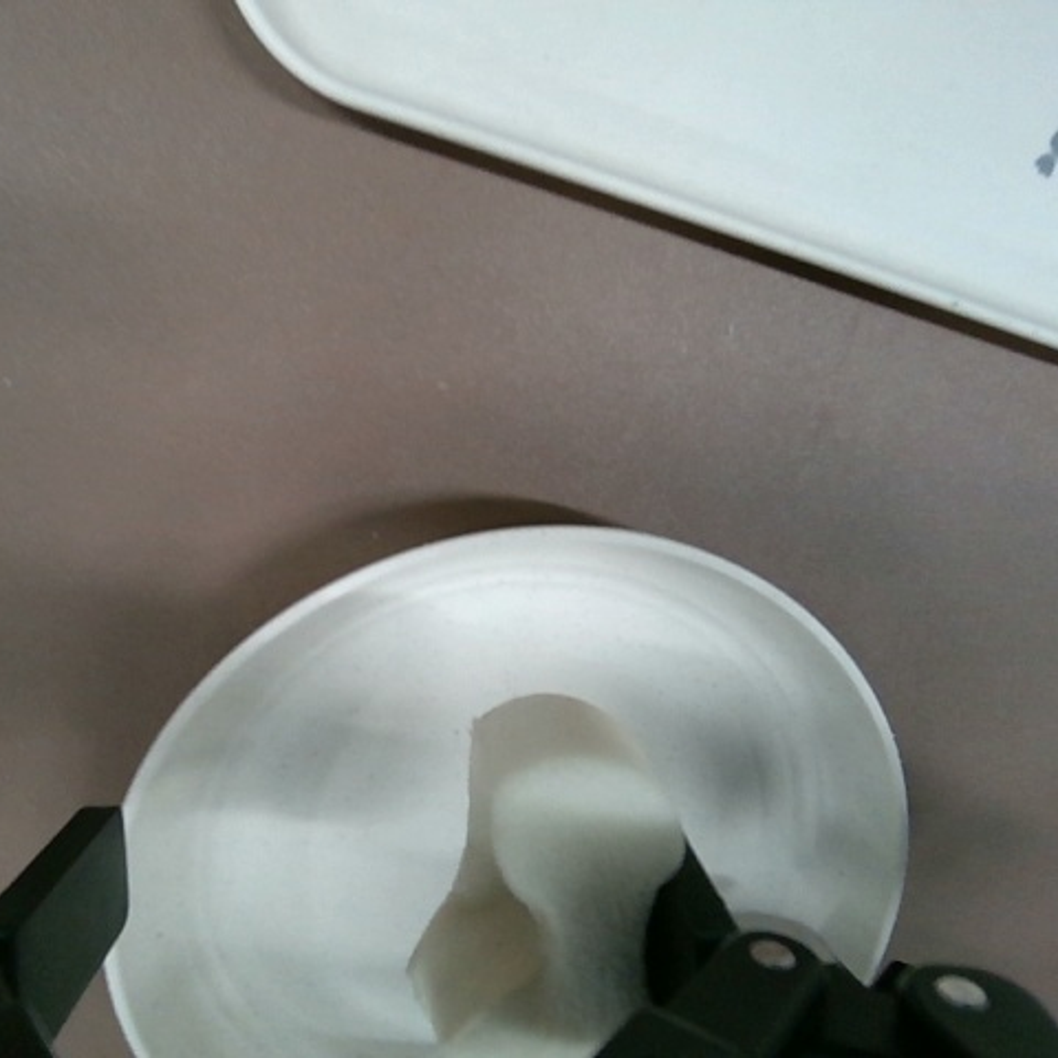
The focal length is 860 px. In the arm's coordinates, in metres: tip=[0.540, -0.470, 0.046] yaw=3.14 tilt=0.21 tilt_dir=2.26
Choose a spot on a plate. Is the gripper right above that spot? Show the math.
Plate: pixel (336, 706)
Where the gripper would land: (365, 772)
Error right in the picture ≈ -0.006 m
Error up in the picture ≈ 0.018 m
Picture right, in the arm's axes = (cos(yaw), sin(yaw)) = (cos(3.14), sin(3.14)) = (-1.000, 0.002)
Picture up, in the arm's axes = (-sin(yaw), cos(yaw)) = (-0.002, -1.000)
Move = error right × picture right + error up × picture up = -0.006 × (-1.000, 0.002) + 0.018 × (-0.002, -1.000) = (0.006, -0.018) m
New position = tip + move = (0.540, -0.470) + (0.006, -0.018) = (0.546, -0.488) m
Length of the move = √(0.006² + (-0.018)²) = 0.019 m
Lined up (within 0.02 m)? 0.019 < 0.02, so yes
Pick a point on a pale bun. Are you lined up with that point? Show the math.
Pale bun: pixel (565, 849)
Where the gripper would land: (365, 772)
Error right in the picture ≈ 0.028 m
Error up in the picture ≈ 0.020 m (as if seen from straight overhead; perspective puts the point's pixel below the landing spot)
Picture right, in the arm's axes = (cos(yaw), sin(yaw)) = (cos(3.14), sin(3.14)) = (-1.000, 0.002)
Picture up, in the arm's axes = (-sin(yaw), cos(yaw)) = (-0.002, -1.000)
Move = error right × picture right + error up × picture up = 0.028 × (-1.000, 0.002) + 0.020 × (-0.002, -1.000) = (-0.028, -0.020) m
New position = tip + move = (0.540, -0.470) + (-0.028, -0.020) = (0.512, -0.490) m
Length of the move = √((-0.028)² + (-0.020)²) = 0.034 m
Lined up (within 0.02 m)? 0.034 ≥ 0.02, so no
